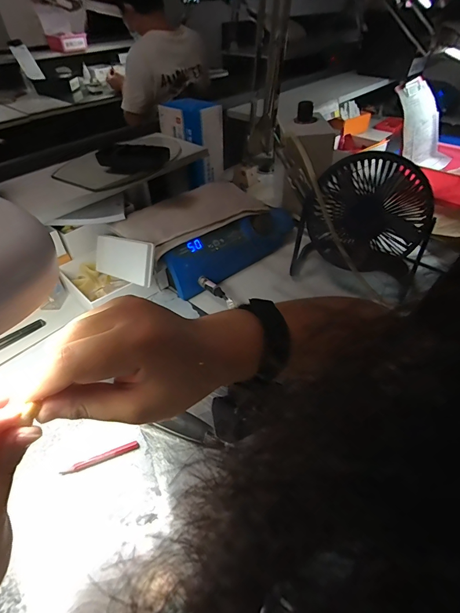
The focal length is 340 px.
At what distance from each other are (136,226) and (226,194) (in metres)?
0.178

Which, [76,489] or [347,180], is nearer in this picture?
[76,489]

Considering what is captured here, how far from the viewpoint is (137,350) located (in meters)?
0.183

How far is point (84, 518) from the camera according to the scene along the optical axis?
31.5 centimetres

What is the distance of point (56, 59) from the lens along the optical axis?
1841mm

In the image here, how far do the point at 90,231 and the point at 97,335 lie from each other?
0.416 metres

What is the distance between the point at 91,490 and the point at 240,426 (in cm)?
17.6

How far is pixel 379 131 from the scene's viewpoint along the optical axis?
46.54 inches

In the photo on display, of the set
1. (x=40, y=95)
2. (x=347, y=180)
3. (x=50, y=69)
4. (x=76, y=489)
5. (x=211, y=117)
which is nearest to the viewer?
(x=76, y=489)

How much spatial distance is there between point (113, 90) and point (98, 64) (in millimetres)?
605

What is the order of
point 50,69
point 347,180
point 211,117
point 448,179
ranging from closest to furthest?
1. point 347,180
2. point 211,117
3. point 448,179
4. point 50,69

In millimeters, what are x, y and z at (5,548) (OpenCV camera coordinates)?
(-120, 130, 182)

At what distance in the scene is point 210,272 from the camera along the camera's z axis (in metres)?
0.543

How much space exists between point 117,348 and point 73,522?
236 mm

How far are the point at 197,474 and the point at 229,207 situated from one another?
0.423 meters

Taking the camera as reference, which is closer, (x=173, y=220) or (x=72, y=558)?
(x=72, y=558)

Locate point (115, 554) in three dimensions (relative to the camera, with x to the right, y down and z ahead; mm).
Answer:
(-99, 214, 293)

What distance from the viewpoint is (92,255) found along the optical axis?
22.07 inches

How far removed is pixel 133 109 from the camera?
150.1cm

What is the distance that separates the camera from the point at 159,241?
0.513 meters

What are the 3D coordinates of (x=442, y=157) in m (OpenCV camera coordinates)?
(0.526, -0.369, 0.840)

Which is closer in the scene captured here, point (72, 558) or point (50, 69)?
point (72, 558)

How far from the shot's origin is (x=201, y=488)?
1.111ft
